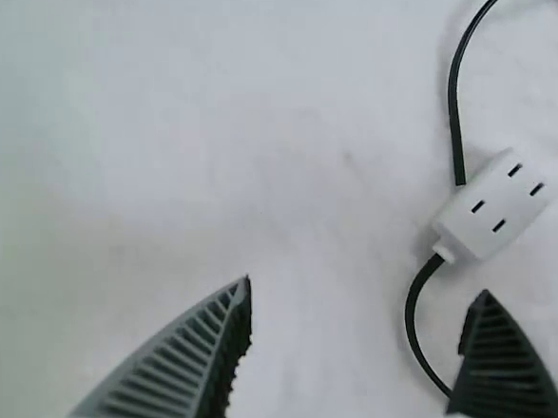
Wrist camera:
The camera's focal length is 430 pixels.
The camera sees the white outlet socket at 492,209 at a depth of 20.1 cm.
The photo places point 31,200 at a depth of 23.1 cm.
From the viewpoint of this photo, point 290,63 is 21.7 cm away.
